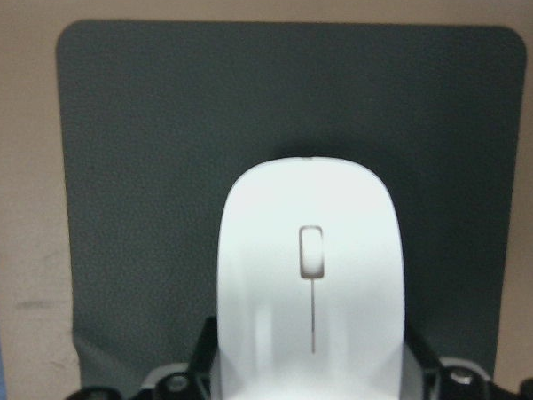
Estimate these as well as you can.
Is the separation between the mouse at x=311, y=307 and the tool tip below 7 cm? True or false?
True

